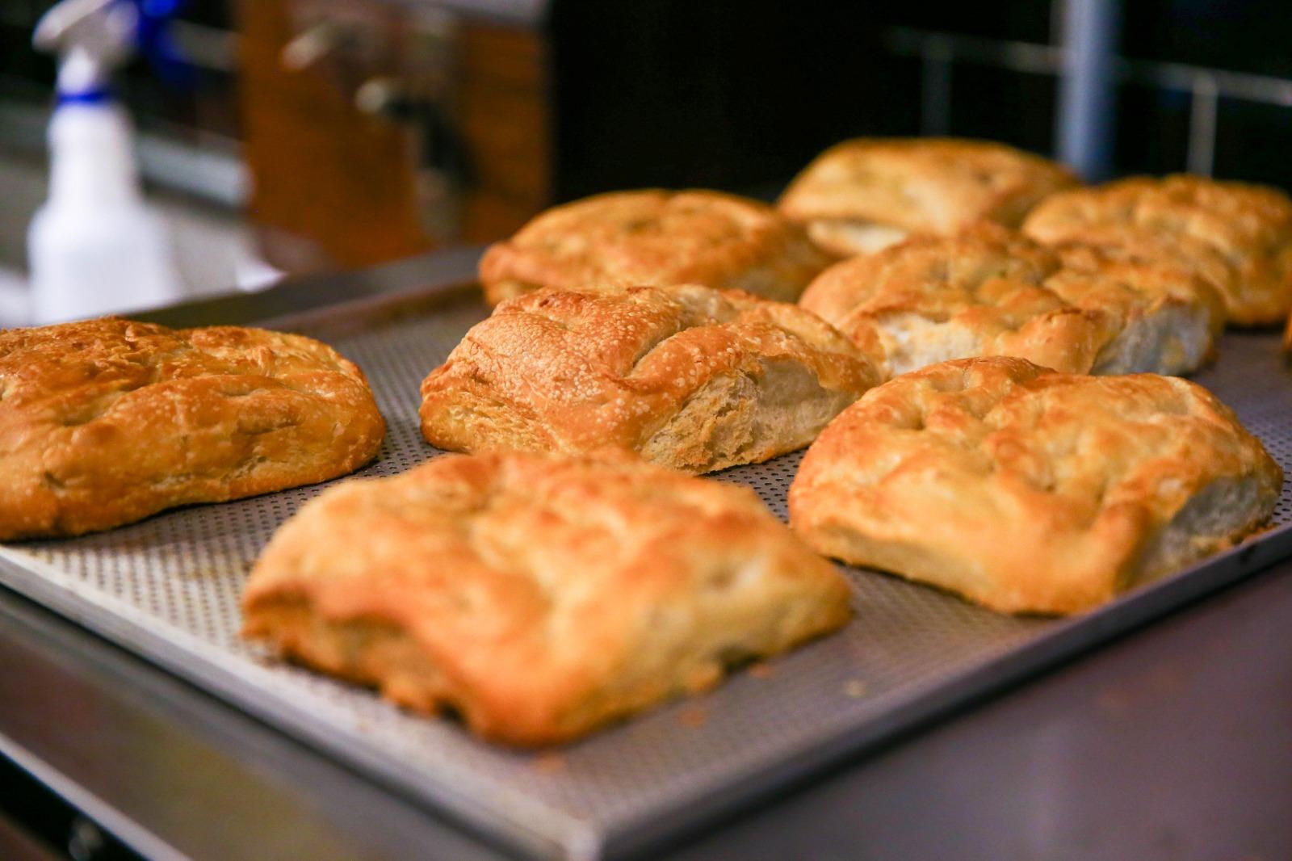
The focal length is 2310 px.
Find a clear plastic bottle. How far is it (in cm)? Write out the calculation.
Pixel: (97, 224)
Endpoints: (87, 100), (102, 312)
Apparent span = √((102 − 87)² + (312 − 100)²) = 213 px
Real span ≈ 14.5 cm
Distance from the camera = focal length × real span / apparent span = 2310 × 14.5 / 213 = 157.3 cm
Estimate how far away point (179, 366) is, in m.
1.07
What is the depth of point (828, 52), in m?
1.76
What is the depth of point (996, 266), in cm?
120.3
